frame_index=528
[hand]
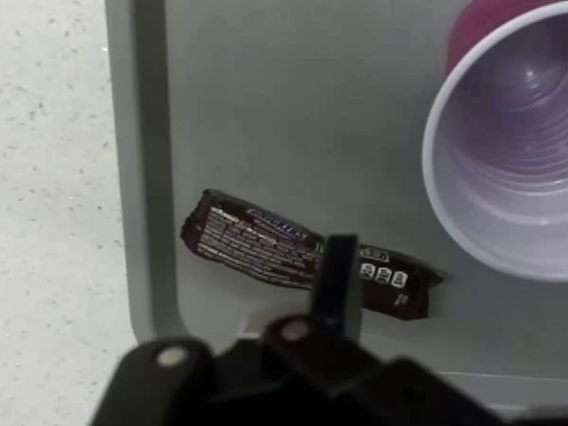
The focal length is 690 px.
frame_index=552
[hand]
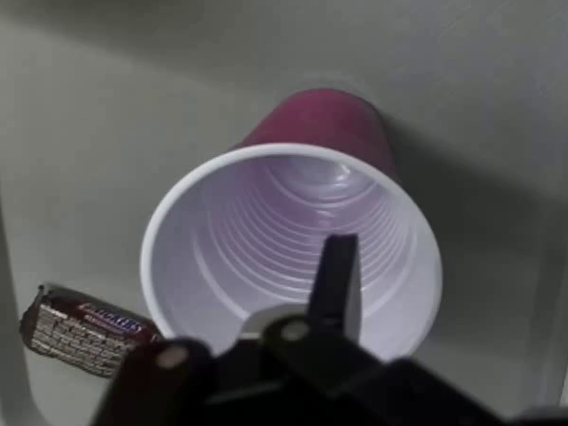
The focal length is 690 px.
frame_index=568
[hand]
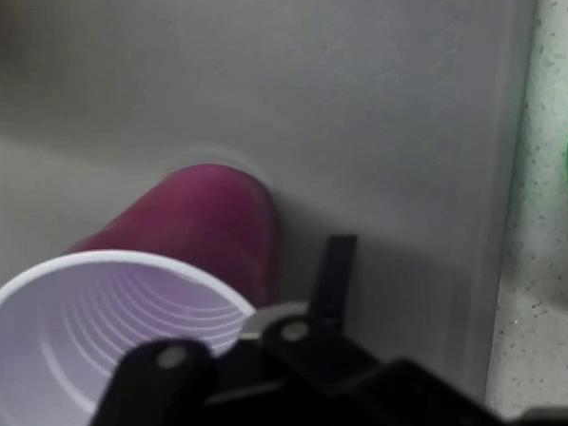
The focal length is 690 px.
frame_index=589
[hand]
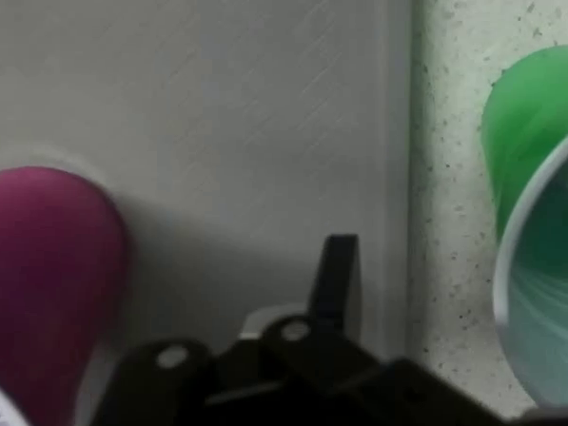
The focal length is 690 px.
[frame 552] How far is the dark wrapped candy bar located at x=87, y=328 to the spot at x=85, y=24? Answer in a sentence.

Between the dark wrapped candy bar located at x=87, y=328 and the spot at x=85, y=24, the distance is 14.3 centimeters.

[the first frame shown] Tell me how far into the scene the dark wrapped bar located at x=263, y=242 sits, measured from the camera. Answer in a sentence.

The camera is separated from the dark wrapped bar located at x=263, y=242 by 33.5 centimeters.

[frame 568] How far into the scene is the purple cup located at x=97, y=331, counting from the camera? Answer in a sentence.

The purple cup located at x=97, y=331 sits 27.6 centimeters from the camera.

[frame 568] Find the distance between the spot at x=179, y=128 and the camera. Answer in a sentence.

The spot at x=179, y=128 has a depth from the camera of 31.1 centimeters.

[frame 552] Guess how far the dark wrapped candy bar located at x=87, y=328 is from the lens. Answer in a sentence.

The dark wrapped candy bar located at x=87, y=328 has a depth from the camera of 36.0 centimeters.

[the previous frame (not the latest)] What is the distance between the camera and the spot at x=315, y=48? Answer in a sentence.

In camera coordinates, the spot at x=315, y=48 has a depth of 29.0 centimeters.

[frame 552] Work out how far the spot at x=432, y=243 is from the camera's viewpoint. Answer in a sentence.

The distance from the camera to the spot at x=432, y=243 comes out to 20.6 centimeters.

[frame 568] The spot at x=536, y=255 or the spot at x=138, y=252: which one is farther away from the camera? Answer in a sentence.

Of the two, the spot at x=536, y=255 and the spot at x=138, y=252, the farther is the spot at x=536, y=255.

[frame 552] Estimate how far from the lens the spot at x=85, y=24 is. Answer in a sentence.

Relative to the camera, the spot at x=85, y=24 sits at a depth of 31.9 centimeters.

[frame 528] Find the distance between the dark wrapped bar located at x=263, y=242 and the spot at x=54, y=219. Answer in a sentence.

The direct distance between the dark wrapped bar located at x=263, y=242 and the spot at x=54, y=219 works out to 11.4 centimeters.

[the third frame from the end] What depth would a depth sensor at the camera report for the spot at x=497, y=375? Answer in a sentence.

The distance between the lens and the spot at x=497, y=375 is 37.2 centimeters.

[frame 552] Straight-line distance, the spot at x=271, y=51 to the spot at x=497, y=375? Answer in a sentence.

The spot at x=271, y=51 and the spot at x=497, y=375 are 21.1 centimeters apart.

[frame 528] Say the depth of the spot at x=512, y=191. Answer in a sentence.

Seen from the camera, the spot at x=512, y=191 lies at a depth of 25.1 centimeters.

